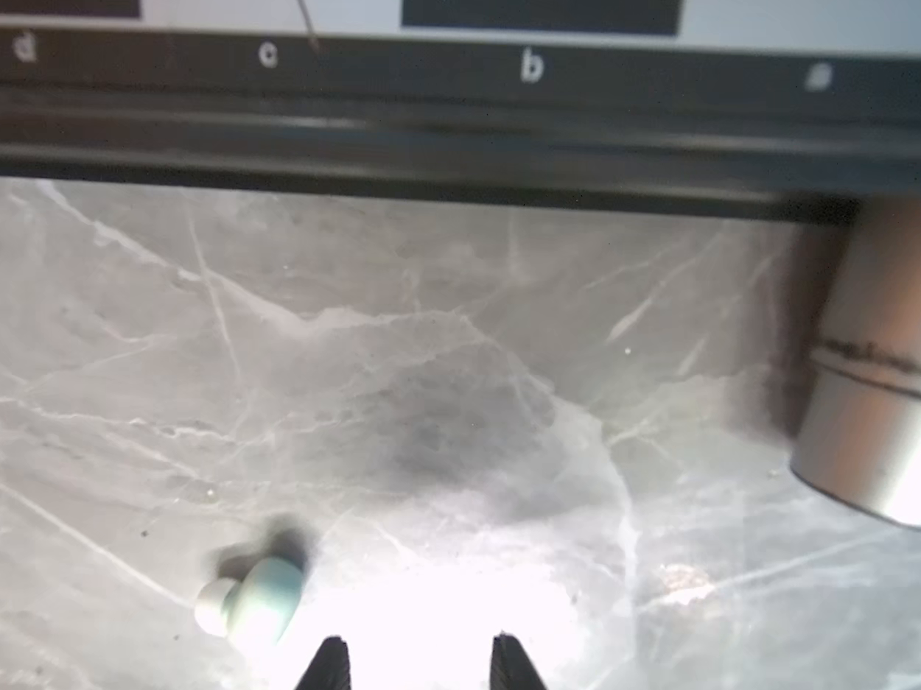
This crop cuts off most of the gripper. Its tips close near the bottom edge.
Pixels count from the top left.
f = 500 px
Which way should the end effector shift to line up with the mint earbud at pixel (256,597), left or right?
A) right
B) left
B
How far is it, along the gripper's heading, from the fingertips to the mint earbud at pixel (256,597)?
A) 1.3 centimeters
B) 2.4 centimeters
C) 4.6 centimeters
B
